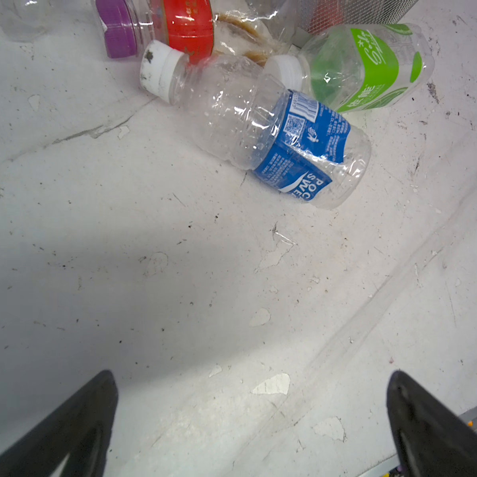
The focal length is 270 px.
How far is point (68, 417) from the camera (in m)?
0.071
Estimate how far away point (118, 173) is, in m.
0.189
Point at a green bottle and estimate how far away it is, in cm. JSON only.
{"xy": [358, 66], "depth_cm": 21.0}
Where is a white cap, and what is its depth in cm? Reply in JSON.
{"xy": [162, 58], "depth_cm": 17.1}
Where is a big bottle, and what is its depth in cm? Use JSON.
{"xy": [254, 123], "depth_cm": 17.3}
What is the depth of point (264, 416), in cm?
19.1
